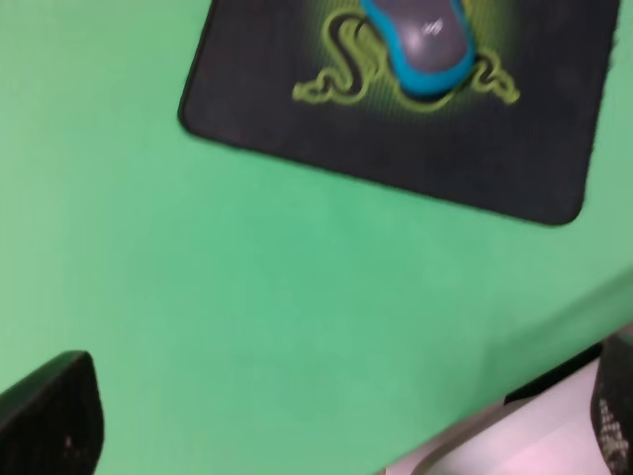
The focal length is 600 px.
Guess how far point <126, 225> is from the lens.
about 39.8 cm
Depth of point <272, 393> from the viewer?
about 38.2 cm
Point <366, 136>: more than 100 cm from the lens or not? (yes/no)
no
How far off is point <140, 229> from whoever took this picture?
about 39.7 cm
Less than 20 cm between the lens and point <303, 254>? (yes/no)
no
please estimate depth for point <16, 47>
about 41.8 cm
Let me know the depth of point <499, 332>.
about 39.2 cm
